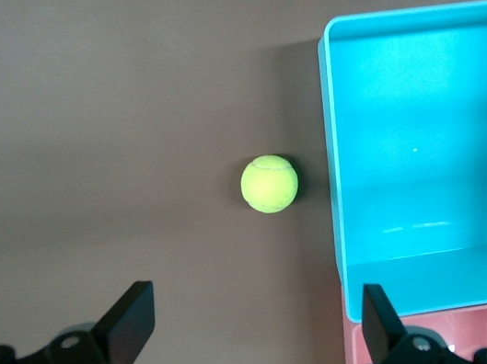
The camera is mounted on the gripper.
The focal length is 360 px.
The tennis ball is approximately 6.5 cm in width.
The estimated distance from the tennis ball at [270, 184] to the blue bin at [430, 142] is 21.3 cm.
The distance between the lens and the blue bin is 44.7 cm.
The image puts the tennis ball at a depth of 38.8 cm.
